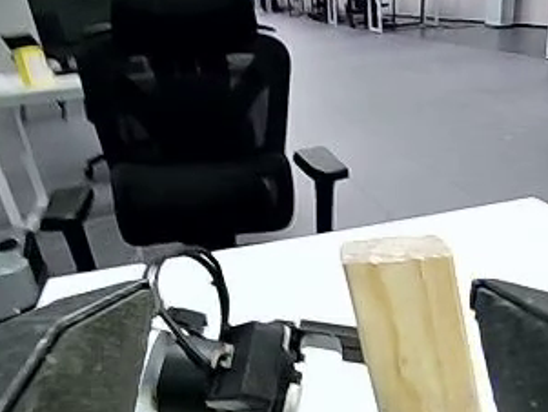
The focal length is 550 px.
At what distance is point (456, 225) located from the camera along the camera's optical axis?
2.353 feet

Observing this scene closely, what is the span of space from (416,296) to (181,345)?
6.65 inches

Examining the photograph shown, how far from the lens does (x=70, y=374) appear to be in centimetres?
7.1

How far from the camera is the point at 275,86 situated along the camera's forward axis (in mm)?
1254

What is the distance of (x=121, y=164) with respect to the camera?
4.239 feet

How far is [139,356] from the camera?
0.314ft

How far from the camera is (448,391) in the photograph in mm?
141

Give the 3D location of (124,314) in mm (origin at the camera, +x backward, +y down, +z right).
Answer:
(-89, 17, -24)

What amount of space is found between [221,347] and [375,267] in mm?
154

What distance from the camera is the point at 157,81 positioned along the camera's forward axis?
1.231 m

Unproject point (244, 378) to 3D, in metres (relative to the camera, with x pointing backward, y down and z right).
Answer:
(-0.252, 0.080, -0.014)

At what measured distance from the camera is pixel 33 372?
65 mm

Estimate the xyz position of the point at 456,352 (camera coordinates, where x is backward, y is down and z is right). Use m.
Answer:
(-0.138, 0.038, 0.048)

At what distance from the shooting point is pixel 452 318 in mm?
137
